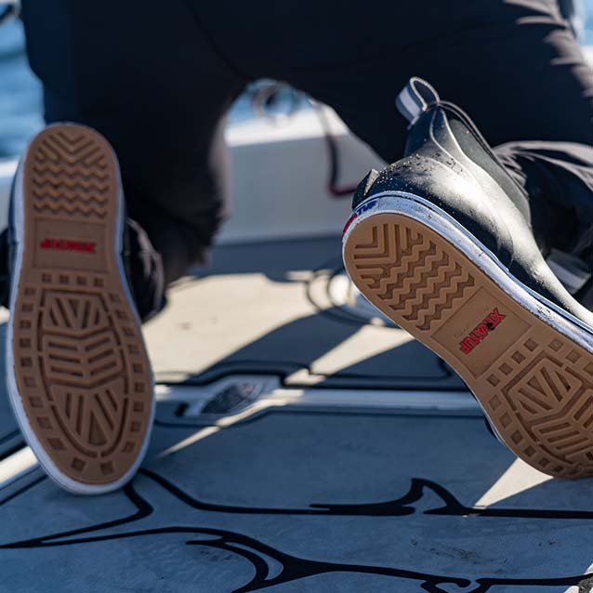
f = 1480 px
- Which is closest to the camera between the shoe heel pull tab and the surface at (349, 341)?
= shoe heel pull tab
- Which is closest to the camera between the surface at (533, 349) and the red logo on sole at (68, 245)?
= surface at (533, 349)
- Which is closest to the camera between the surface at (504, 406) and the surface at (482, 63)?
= surface at (504, 406)
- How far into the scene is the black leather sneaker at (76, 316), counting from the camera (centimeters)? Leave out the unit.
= 120
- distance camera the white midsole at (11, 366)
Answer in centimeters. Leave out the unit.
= 118
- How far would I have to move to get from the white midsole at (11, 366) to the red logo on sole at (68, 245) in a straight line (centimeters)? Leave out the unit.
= 11
